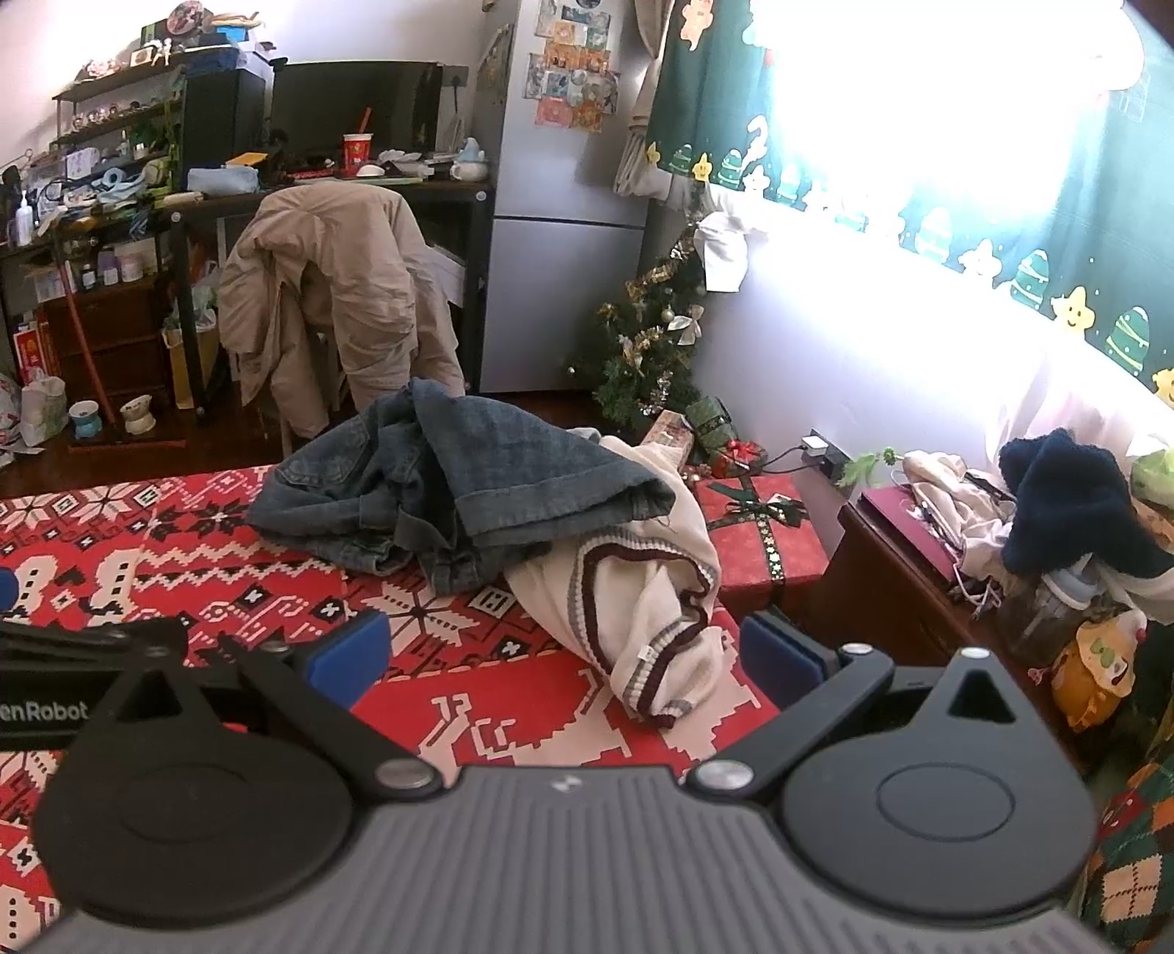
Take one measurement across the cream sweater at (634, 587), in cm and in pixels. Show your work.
Actual span ≈ 15.9 cm
Endpoints: (573, 651), (703, 516)
Span in the image = √((703 - 573)² + (651 - 516)²) = 187 px
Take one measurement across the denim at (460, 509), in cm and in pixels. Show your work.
Actual span ≈ 17.9 cm
Endpoints: (435, 591), (494, 400)
Span in the image = √((494 - 435)² + (591 - 400)²) = 200 px
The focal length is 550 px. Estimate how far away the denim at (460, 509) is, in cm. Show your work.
Depth = focal length · actual span / span in the image = 550 · 17.9 / 200 = 49.2 cm
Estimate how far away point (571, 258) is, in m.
1.64
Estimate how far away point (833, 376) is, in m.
1.10
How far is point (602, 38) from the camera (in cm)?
120.1
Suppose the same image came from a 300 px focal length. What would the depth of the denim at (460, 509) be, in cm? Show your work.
Depth = focal length · actual span / span in the image = 300 · 17.9 / 200 = 26.9 cm
